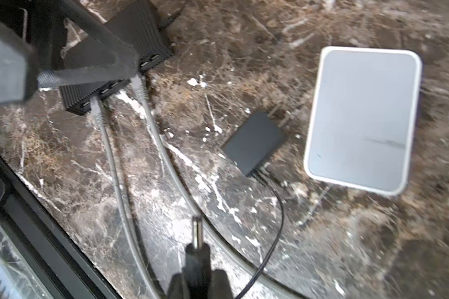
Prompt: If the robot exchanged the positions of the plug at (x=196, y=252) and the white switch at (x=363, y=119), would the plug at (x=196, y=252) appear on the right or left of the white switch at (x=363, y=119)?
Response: Right.

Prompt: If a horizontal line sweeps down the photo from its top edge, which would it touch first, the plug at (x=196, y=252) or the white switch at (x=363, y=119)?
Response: The white switch.

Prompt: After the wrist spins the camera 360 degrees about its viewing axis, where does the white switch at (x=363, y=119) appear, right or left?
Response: Right.

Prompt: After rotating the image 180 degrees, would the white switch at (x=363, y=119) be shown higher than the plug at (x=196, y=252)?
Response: No.

